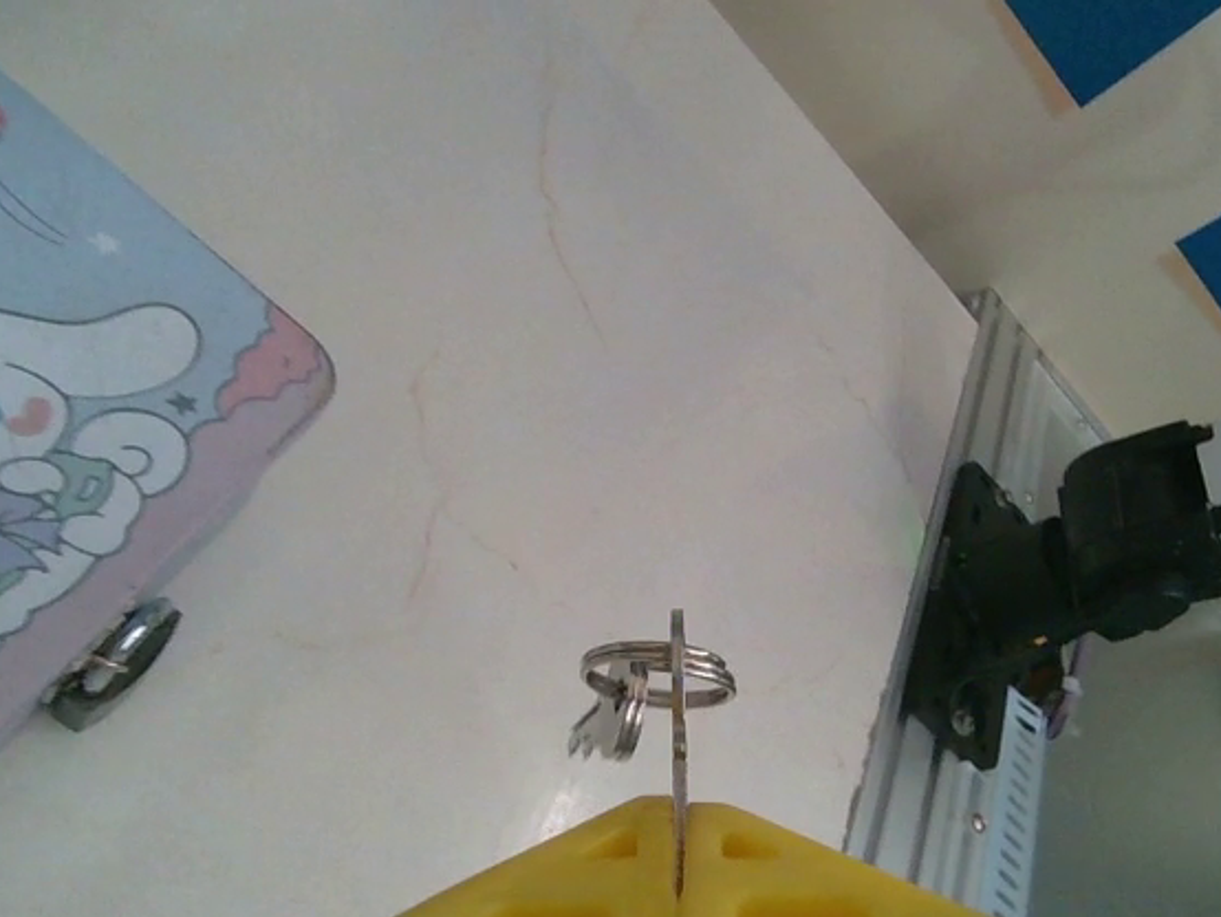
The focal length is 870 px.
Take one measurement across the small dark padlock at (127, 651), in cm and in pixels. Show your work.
Actual size ≈ 4.2 cm
Edge pixels: (59, 720), (173, 606)
Size in the image = √((173 - 59)² + (720 - 606)²) = 161 px
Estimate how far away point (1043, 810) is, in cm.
49.7
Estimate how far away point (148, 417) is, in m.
0.191
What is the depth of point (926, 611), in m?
0.483
